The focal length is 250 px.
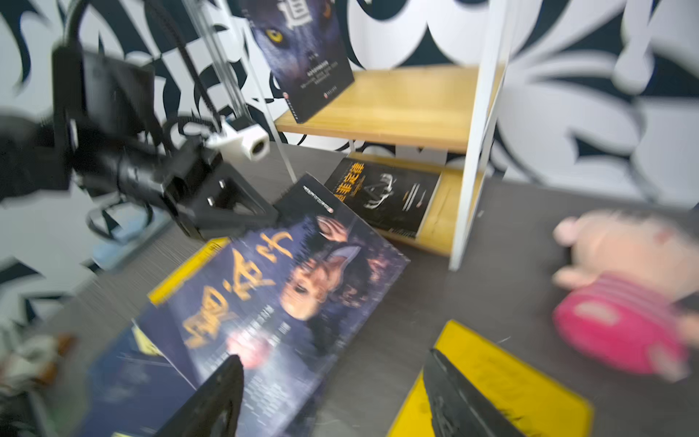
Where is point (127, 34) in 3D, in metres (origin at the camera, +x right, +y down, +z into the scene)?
(-0.477, -0.406, 0.569)

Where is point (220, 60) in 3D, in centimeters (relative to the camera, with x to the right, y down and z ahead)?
(-33.5, -44.6, 72.9)

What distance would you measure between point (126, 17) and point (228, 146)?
575 millimetres

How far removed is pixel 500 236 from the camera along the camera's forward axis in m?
0.405

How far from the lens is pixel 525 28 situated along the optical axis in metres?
0.378

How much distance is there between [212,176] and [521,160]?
0.559m

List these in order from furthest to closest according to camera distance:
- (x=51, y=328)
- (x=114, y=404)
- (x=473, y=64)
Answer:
(x=51, y=328) > (x=473, y=64) > (x=114, y=404)

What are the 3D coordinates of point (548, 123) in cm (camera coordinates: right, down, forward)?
(38.1, -16.3, 43.5)

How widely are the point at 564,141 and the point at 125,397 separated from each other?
31.55 inches

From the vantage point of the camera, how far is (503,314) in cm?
32.7

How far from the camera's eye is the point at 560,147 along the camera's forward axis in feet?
1.459

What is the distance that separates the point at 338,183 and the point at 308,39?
23.6 cm

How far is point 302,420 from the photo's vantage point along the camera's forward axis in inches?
11.28

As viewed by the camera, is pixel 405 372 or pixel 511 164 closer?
pixel 405 372

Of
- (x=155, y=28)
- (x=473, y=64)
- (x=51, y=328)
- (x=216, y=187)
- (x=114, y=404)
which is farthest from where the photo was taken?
(x=155, y=28)

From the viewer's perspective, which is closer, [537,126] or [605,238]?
[605,238]

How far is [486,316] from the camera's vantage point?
1.084ft

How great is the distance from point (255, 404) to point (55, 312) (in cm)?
61.1

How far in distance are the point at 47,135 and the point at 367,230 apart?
1.003 ft

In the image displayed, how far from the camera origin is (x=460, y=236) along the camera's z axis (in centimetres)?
33.1

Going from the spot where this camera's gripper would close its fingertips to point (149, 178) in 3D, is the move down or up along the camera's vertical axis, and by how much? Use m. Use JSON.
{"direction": "up", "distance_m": 0.089}

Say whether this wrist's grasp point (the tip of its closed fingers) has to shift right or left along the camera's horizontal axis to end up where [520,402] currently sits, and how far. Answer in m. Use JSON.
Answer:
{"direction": "right", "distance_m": 0.197}

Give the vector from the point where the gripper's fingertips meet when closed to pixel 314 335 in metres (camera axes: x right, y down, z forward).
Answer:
(-0.017, 0.048, 0.130)

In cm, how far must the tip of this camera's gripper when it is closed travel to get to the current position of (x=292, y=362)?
14.4

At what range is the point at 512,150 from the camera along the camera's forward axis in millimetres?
490

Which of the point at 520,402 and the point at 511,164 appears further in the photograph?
the point at 511,164

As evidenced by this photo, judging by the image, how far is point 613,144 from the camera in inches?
16.03
